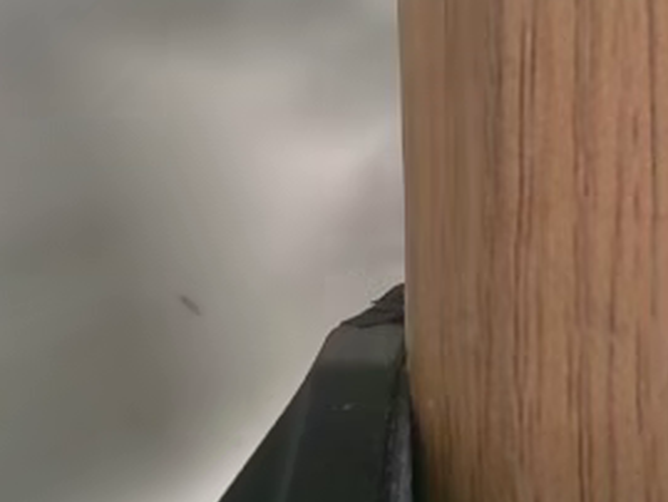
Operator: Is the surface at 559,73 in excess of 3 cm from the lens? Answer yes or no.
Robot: yes
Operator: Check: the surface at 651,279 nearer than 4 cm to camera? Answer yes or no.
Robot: no
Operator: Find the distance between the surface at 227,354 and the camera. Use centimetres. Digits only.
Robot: 24.1
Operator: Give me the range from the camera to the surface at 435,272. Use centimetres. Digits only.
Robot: 7.0
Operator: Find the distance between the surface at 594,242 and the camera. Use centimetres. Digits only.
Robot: 6.5
